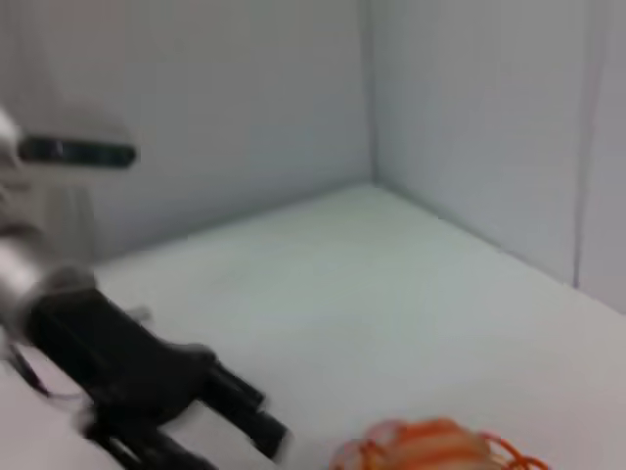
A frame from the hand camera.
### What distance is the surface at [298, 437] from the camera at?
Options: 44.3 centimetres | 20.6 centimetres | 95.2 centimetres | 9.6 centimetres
44.3 centimetres

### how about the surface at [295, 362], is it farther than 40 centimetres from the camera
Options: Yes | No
Yes

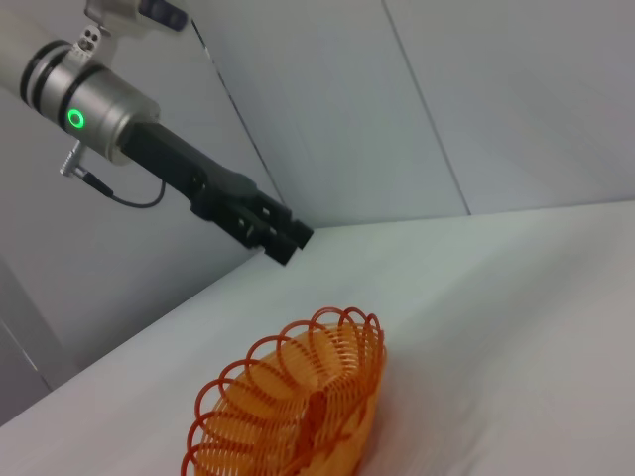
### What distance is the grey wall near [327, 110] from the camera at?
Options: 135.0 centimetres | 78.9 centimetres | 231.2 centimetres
78.9 centimetres

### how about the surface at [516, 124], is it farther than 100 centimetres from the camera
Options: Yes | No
No

